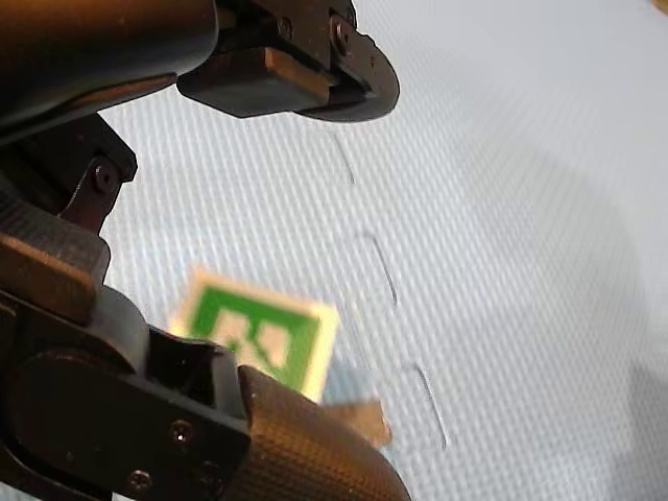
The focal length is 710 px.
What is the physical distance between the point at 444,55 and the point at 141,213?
0.207 m

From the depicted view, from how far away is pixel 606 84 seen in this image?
1.340 ft

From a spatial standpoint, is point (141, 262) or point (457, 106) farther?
point (457, 106)

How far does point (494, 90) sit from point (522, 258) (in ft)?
0.399

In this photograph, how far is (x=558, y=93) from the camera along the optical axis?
37.7 centimetres

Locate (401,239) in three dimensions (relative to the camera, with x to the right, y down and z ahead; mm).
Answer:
(40, -16, 269)

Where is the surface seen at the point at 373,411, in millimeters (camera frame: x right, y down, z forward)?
(24, 41, 221)

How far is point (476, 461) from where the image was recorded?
0.713 feet

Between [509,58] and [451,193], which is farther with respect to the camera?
[509,58]

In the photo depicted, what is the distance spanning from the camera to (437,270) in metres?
0.264

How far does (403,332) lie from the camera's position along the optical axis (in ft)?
0.797

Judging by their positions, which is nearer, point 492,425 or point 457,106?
point 492,425

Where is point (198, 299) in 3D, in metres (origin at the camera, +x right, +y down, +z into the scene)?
(-0.031, 0.006, 0.224)

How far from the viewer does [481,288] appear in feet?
0.868

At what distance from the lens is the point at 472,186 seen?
300mm

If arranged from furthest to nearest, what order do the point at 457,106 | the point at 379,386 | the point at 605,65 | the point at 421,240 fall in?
the point at 605,65 → the point at 457,106 → the point at 421,240 → the point at 379,386

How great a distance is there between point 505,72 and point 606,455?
0.232m

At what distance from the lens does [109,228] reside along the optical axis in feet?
0.781

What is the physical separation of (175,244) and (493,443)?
0.417 ft

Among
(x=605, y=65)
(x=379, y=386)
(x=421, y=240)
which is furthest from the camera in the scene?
(x=605, y=65)

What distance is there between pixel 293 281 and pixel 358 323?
2.6 centimetres

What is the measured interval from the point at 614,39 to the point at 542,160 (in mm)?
232

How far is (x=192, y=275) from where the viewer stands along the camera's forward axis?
0.768 feet
